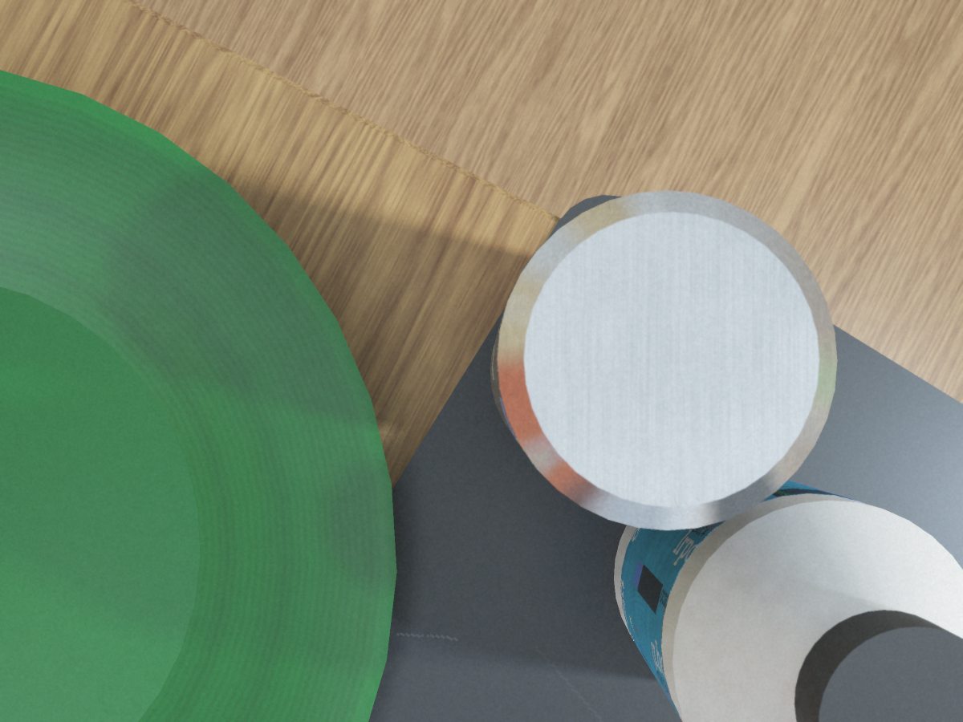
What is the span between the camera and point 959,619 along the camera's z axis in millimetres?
195

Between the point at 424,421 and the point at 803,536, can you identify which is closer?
the point at 803,536

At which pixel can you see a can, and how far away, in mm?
(665, 360), 170 mm

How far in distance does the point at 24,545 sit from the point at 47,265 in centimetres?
7.6

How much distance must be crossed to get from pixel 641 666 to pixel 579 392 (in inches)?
6.14

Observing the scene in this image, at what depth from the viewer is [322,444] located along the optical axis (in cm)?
28.8

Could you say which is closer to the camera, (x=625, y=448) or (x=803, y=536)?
(x=625, y=448)

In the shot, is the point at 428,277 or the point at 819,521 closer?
the point at 819,521

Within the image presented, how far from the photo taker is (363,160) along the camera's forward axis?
0.31 metres

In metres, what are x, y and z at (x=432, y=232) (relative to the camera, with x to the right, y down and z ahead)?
(-0.014, -0.035, 0.306)

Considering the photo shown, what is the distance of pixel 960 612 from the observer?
7.76 inches

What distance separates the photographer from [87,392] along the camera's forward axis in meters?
0.30

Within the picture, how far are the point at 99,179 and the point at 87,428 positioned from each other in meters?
0.07

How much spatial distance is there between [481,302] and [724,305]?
0.14m

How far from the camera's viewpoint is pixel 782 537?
0.670 feet

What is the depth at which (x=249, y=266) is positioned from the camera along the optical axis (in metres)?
0.29

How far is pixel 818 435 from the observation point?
6.82 inches

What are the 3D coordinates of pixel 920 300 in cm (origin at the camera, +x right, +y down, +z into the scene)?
(36.1, -5.0, 91.5)
